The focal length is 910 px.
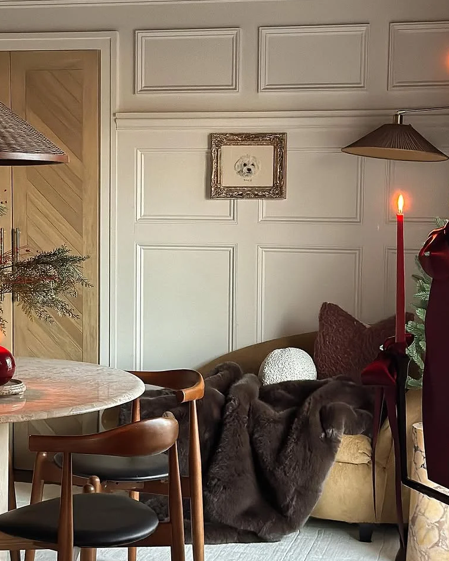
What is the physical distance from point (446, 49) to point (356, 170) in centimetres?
77

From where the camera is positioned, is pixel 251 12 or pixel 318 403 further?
pixel 251 12

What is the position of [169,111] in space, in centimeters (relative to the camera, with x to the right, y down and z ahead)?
(-31, -93, 500)

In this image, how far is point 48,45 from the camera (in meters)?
5.05

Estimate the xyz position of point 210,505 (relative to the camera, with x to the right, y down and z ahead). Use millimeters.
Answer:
(-61, 954, 3919)

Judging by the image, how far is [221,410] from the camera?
163 inches

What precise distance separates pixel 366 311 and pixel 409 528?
1.45 metres

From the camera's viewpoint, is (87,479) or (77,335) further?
(77,335)

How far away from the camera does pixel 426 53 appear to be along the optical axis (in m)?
4.72

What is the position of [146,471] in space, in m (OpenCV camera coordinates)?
(-0.27, 0.66, 3.15)

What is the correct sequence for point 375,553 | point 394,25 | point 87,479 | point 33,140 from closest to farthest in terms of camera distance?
point 33,140 → point 87,479 → point 375,553 → point 394,25

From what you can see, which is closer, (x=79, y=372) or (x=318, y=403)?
(x=79, y=372)

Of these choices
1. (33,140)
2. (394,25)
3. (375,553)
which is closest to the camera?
(33,140)

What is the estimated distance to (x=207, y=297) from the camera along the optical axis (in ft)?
16.6

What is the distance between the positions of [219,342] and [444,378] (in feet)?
12.3

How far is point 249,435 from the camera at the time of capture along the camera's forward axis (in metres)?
4.08

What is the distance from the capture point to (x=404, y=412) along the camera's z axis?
1442 millimetres

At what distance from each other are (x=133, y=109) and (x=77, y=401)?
276 centimetres

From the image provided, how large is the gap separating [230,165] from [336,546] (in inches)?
81.2

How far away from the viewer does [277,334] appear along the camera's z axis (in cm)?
498

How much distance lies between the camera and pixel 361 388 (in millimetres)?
4150

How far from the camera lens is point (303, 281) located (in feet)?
16.2

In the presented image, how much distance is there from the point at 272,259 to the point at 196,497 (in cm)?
199
